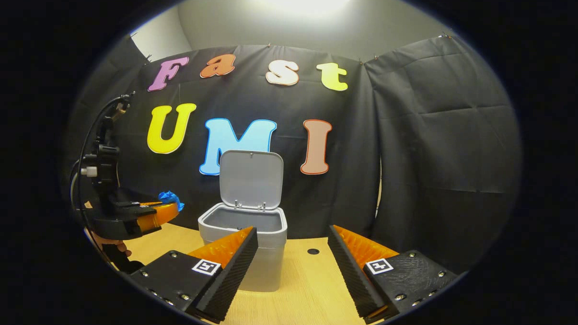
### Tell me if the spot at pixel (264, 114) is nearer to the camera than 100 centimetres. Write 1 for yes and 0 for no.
1

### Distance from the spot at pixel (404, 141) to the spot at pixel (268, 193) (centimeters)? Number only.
65.4

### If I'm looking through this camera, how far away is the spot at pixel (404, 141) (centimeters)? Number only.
56.4

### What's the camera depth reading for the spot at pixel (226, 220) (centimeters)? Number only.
42.8

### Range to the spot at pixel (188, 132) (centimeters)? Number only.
61.2

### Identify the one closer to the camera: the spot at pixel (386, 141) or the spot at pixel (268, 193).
spot at pixel (268, 193)

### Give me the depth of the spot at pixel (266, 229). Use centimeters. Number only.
45.5

